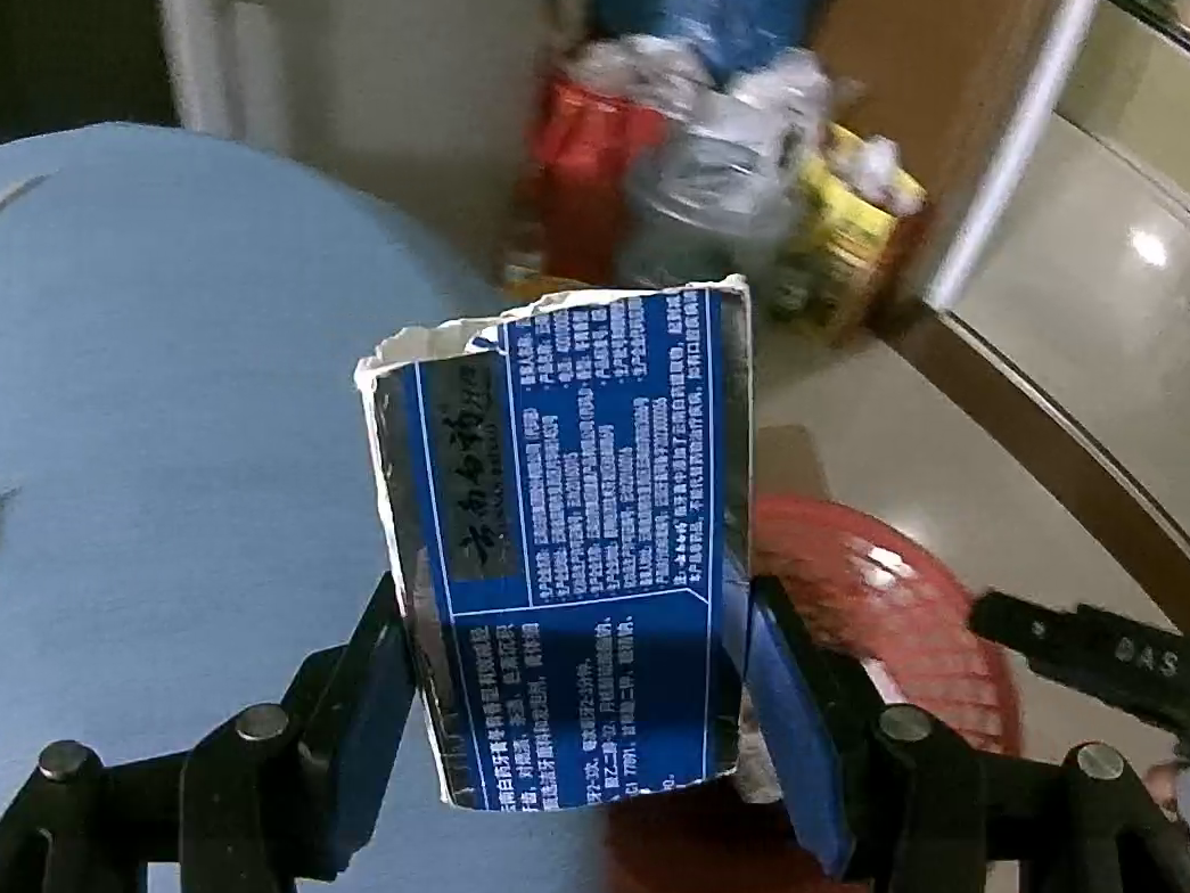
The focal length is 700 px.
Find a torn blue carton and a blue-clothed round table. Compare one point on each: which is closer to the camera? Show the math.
Torn blue carton: at (577, 494), depth ≈ 10.1 cm
Blue-clothed round table: at (122, 369), depth ≈ 29.3 cm
Comparison: 10.1 < 29.3
Closer to the camera: torn blue carton
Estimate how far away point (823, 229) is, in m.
1.10
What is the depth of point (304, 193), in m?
0.40
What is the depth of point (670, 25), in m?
1.10
